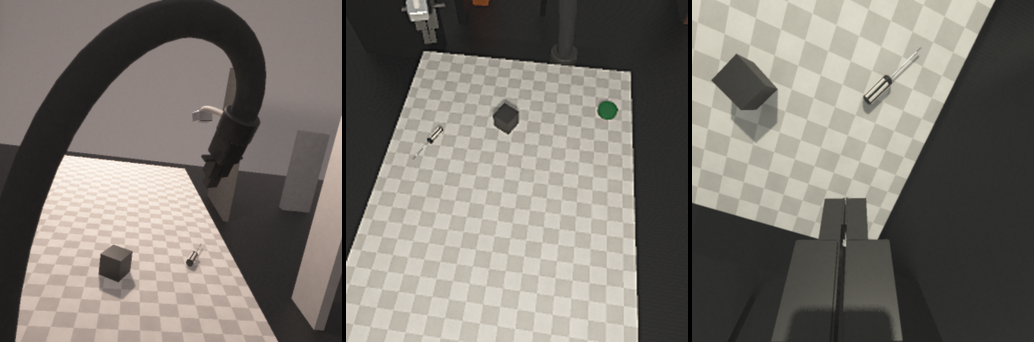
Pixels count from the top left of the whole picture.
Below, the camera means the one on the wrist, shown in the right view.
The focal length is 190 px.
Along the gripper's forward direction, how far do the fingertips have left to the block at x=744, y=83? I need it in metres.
0.216 metres
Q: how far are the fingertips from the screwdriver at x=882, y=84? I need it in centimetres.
26.5 centimetres
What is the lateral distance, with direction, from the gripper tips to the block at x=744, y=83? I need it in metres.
0.160 metres to the left
